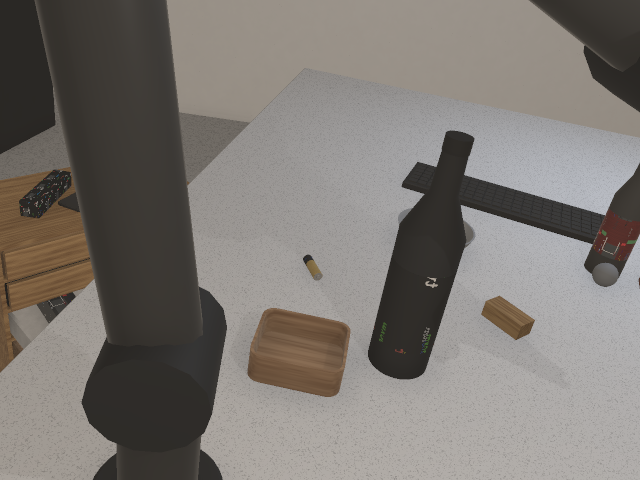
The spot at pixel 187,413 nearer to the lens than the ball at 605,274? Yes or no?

yes

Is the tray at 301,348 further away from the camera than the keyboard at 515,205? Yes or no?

no

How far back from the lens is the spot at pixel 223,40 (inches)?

129 inches

